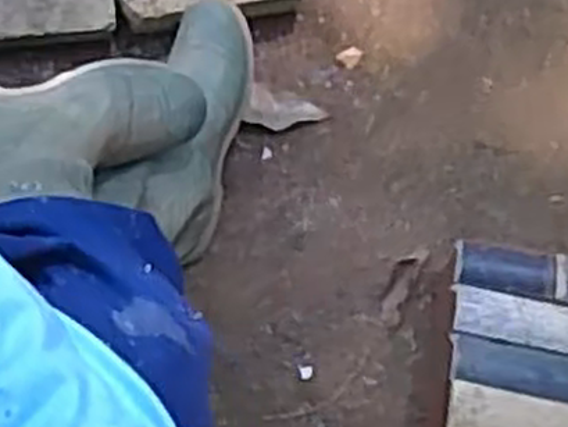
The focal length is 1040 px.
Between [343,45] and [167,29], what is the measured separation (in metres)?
0.21

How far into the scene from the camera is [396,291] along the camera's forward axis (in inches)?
43.87

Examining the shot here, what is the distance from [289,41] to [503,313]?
1.350 ft

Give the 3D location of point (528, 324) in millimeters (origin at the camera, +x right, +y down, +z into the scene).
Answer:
(210, 96, 994)

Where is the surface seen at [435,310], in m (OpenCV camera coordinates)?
(0.148, 0.097, 1.123)

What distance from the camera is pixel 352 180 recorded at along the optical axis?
1.17 m

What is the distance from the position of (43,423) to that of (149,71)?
0.64 m

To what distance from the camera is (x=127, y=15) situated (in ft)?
3.75

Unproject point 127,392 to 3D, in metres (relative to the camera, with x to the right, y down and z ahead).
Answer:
(-0.054, 0.062, 0.363)

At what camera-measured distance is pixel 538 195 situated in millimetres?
1172

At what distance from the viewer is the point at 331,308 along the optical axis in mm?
1100

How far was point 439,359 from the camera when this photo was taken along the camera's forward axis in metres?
1.09

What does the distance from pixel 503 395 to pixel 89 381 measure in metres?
0.67

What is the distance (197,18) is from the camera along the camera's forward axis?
1.11 metres

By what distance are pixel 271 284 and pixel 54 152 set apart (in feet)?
1.26

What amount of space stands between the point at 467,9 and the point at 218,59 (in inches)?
12.89

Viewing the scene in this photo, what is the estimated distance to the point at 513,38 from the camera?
125.3 centimetres

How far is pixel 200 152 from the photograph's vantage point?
39.41 inches
